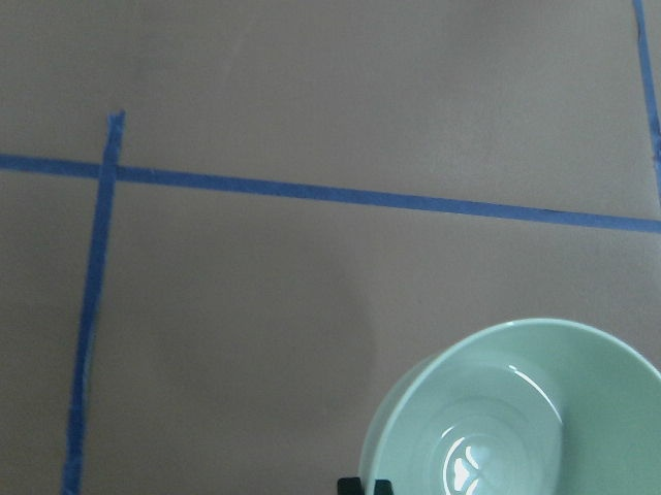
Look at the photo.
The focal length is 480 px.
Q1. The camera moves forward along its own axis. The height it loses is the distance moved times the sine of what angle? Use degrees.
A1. 74°

